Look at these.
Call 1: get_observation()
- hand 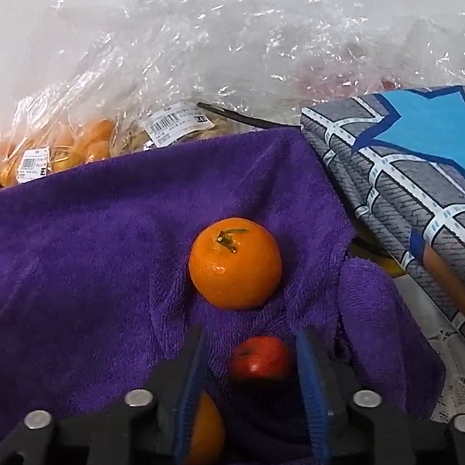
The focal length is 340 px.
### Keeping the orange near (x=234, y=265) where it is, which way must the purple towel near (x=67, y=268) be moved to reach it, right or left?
Right.

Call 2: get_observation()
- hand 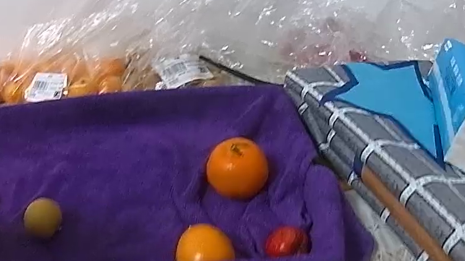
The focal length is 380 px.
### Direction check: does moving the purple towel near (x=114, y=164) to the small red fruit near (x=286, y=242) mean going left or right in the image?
Right.

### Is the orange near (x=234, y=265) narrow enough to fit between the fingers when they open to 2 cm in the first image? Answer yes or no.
No.

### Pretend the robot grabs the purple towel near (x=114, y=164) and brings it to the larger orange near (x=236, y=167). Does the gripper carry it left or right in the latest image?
Right.

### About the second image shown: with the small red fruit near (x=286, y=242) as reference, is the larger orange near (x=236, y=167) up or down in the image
Up.

